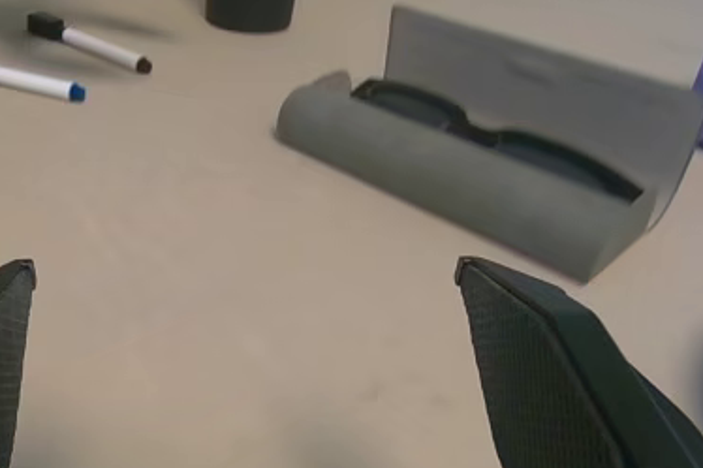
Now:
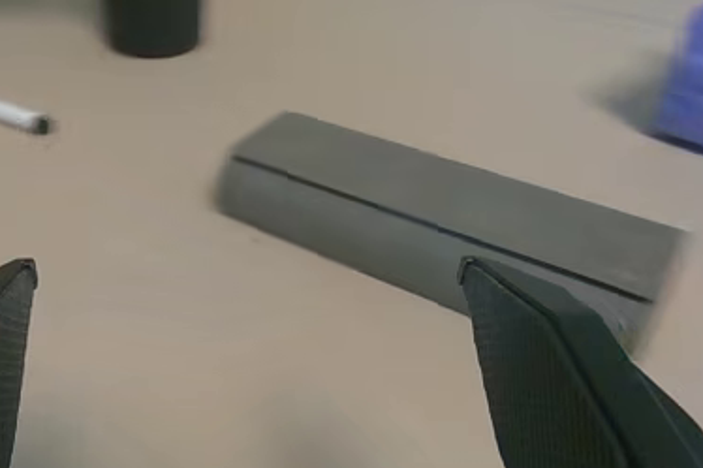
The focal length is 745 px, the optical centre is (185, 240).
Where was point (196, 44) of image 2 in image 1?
[283, 26]
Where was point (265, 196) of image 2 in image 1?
[315, 127]
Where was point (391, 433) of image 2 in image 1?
[382, 296]
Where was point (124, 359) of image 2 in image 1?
[182, 224]
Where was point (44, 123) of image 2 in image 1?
[144, 65]
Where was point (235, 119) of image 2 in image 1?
[305, 83]
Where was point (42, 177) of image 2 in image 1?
[137, 103]
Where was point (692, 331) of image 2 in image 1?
[657, 271]
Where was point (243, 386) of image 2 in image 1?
[272, 253]
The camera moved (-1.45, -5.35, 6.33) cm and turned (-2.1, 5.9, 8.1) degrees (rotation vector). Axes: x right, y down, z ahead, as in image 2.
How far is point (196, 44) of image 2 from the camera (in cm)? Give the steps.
In image 1: (283, 26)
Lens distortion: small
Without the rotation = (283, 26) rotated by (2.1, -5.9, -8.1) degrees = (174, -9)
Disparity in y = -9 − 44 = -53 px
Pixels from centre = -9 − 240 = -249 px
Depth = (focal length × move down − pixels from centre × move ahead) / disparity = (745 × (-5.35) − (-249) × 6.33) / (-53) = (-3985.75 − (-1576.17)) / (-53) = -2409.58 / (-53) = 45.5 cm
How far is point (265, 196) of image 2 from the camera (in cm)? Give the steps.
In image 1: (315, 127)
Lens distortion: small
Without the rotation = (315, 127) rotated by (2.1, -5.9, -8.1) degrees = (219, 89)
Disparity in y = 89 − 196 = -107 px
Pixels from centre = 89 − 240 = -151 px
Depth = (focal length × move down − pixels from centre × move ahead) / disparity = (745 × (-5.35) − (-151) × 6.33) / (-107) = (-3985.75 − (-955.83)) / (-107) = -3029.92 / (-107) = 28.3 cm
